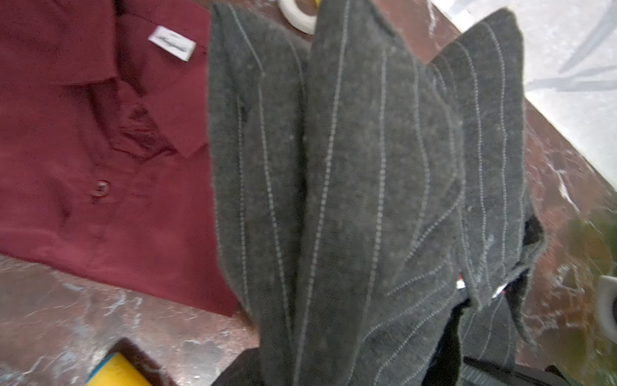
camera to pixel (4, 215) distance pls
(in centimeters)
About 17.7 centimetres

what is distance of pixel (596, 61) to the camera
(in centimeters)
About 42.7 centimetres

Tell me the distance between the camera and pixel (97, 113). (in centimeters)
About 20.9 centimetres

How far into the scene is pixel (82, 56), counting from the camera, in centimeters?
About 19.5 centimetres

